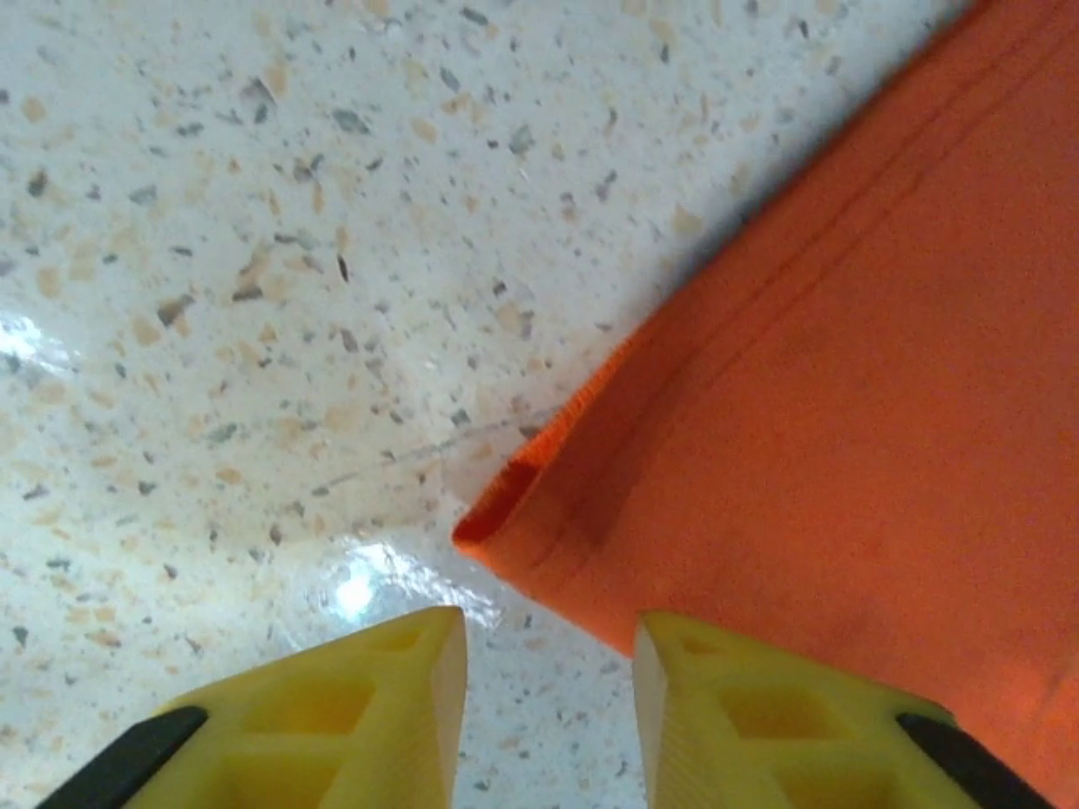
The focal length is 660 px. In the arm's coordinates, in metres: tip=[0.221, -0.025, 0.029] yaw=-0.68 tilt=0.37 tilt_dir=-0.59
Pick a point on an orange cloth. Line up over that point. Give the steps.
Orange cloth: pixel (821, 462)
Going straight down, the gripper lands at: (511, 569)
Gap right in the picture ~ 0.063 m
Gap up in the picture ~ 0.006 m
Picture right, in the arm's axes = (cos(yaw), sin(yaw)) = (cos(-0.68), sin(-0.68)) = (0.778, -0.629)
Picture up, in the arm's axes = (-sin(yaw), cos(yaw)) = (0.629, 0.778)
Move = gap right * picture right + gap up * picture up = 0.063 * (0.778, -0.629) + 0.006 * (0.629, 0.778) = (0.053, -0.035) m
New position = tip + move = (0.221, -0.025) + (0.053, -0.035) = (0.274, -0.060) m
Length of the move = sqrt(0.053**2 + (-0.035)**2) = 0.064 m
Already lined up (within 0.02 m)? 0.064 >= 0.02, so no
